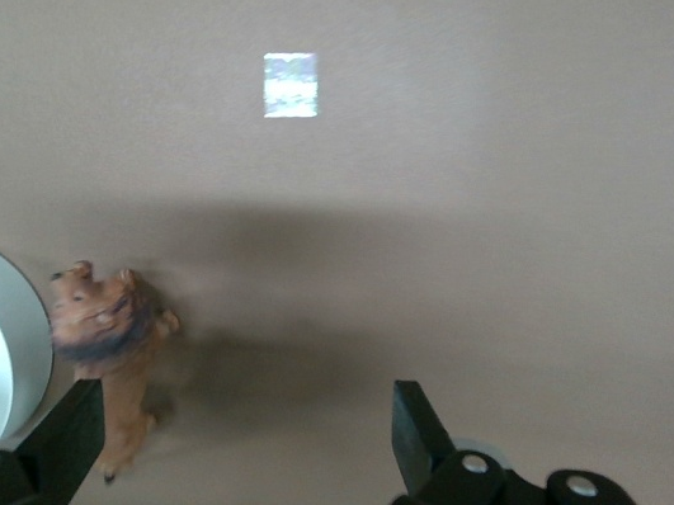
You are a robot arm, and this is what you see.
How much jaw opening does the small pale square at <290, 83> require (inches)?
Something like 1.0 inches.
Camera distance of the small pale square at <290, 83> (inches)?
Close to 9.0 inches.
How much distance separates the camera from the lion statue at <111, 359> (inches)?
7.0 inches from the camera.
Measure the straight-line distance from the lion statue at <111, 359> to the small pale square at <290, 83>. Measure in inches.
Best guess: 5.5 inches.
